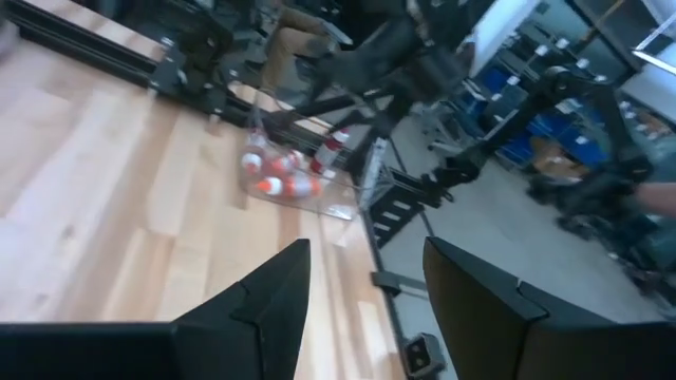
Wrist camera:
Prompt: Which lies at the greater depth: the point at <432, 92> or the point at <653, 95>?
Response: The point at <653, 95>.

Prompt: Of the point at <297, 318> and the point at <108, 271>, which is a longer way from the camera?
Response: The point at <108, 271>.

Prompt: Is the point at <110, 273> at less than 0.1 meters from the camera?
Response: No.

